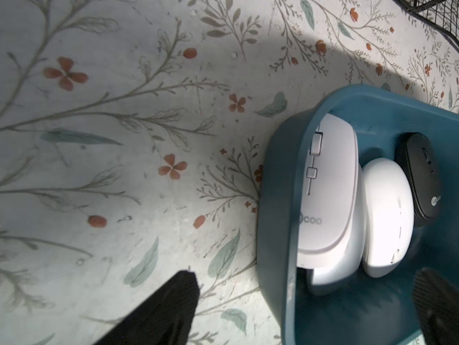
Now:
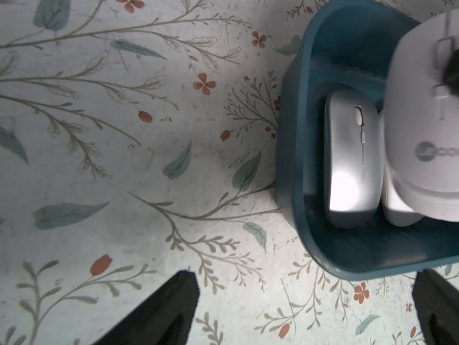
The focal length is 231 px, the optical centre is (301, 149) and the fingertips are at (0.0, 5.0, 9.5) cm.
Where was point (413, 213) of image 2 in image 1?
[390, 265]
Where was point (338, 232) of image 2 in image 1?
[320, 300]
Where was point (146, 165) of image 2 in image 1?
[101, 279]
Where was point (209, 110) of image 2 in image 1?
[179, 197]
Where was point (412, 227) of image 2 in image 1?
[389, 277]
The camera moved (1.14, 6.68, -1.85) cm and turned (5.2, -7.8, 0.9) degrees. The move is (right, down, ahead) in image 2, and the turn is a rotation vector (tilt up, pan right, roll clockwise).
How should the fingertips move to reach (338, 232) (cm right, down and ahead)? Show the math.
Same point in image 1: (320, 300)
Lens distortion: small
Corrected for the turn = (320, 300) rotated by (-5.2, 7.8, -0.9) degrees = (357, 335)
Parallax in y = 335 - 232 = 103 px
Pixels from centre = 335 - 149 = 186 px
Depth = (focal length * move down - pixels from centre * move ahead) / parallax = (231 * 6.68 - 186 * (-1.85)) / 103 = (1543.08 - (-344.1)) / 103 = 1887.18 / 103 = 18.3 cm
Right of the camera: about 2.9 cm
Down from the camera: about 6.1 cm
From the fingertips = (right, down, depth) - fingertips = (2.9, 6.1, 18.3) - (0.0, 5.0, 9.5) = (2.9, 1.1, 8.8) cm
Would the fingertips close on that exact spot? no
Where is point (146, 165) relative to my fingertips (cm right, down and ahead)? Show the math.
Same point in image 1: (101, 279)
Lens distortion: small
Corrected for the turn = (101, 279) rotated by (-5.2, 7.8, -0.9) degrees = (144, 296)
Parallax in y = 296 - 165 = 131 px
Pixels from centre = 296 - 149 = 147 px
Depth = (focal length * move down - pixels from centre * move ahead) / parallax = (231 * 6.68 - 147 * (-1.85)) / 131 = (1543.08 - (-271.95)) / 131 = 1815.03 / 131 = 13.9 cm
Right of the camera = (x - centre x) * depth / focal length = (146 - 301) * 13.9 / 231 = -9.3 cm
Down from the camera = (y - centre y) * depth / focal length = (165 - 149) * 13.9 / 231 = 1.0 cm
From the fingertips = (right, down, depth) - fingertips = (-9.3, 1.0, 13.9) - (0.0, 5.0, 9.5) = (-9.3, -4.0, 4.4) cm
Would the fingertips close on that exact spot? no
